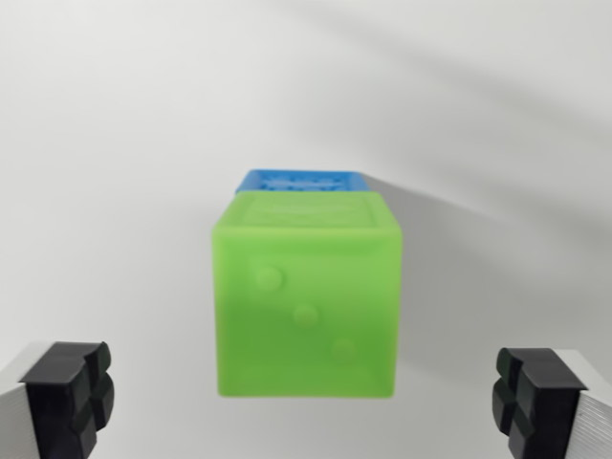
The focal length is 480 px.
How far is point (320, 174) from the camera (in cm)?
22.4
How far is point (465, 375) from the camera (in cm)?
26.1
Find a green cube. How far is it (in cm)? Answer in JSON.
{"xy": [307, 263], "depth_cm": 13.5}
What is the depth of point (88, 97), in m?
0.221
